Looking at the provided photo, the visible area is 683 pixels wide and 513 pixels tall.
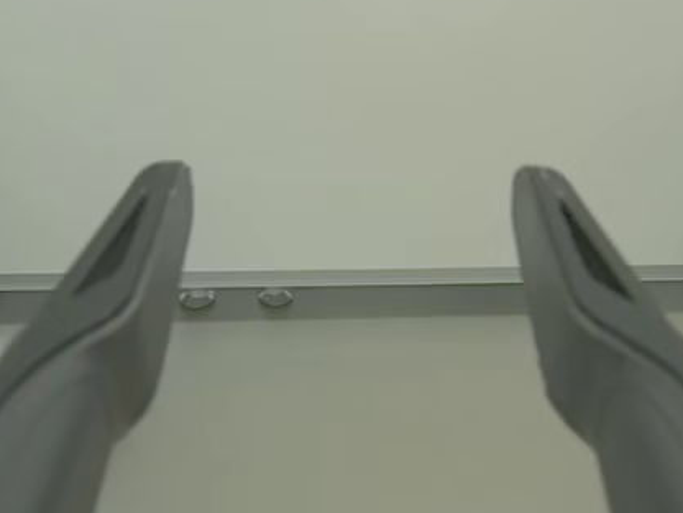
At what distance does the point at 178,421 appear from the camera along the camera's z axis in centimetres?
74.4

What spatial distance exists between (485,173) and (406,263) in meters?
0.122

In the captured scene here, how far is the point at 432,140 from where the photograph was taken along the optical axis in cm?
73.2

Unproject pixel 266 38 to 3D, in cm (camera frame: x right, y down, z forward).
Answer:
(-6.3, -18.2, 66.1)

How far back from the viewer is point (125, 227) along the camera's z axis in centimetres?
10.1

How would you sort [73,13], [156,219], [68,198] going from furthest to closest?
1. [68,198]
2. [73,13]
3. [156,219]

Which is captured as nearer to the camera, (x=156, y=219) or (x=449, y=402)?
(x=156, y=219)

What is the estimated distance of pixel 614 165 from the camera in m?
0.764

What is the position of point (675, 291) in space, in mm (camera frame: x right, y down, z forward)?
(363, 37, 893)

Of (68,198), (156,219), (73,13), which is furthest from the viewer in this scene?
(68,198)

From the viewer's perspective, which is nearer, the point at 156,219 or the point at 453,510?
the point at 156,219

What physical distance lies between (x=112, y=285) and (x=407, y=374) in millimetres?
727

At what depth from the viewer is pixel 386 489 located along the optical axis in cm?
69.4

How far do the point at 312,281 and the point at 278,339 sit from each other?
0.074 meters

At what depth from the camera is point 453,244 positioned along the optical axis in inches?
31.53

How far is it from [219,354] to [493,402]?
0.883 ft

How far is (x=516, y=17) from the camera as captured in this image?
67.0cm

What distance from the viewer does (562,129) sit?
73.7 cm

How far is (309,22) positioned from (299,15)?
1.0 centimetres

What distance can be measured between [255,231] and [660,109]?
1.291 feet

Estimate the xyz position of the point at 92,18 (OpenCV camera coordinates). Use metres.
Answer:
(-0.204, -0.194, 0.639)

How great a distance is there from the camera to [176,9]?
2.101 ft
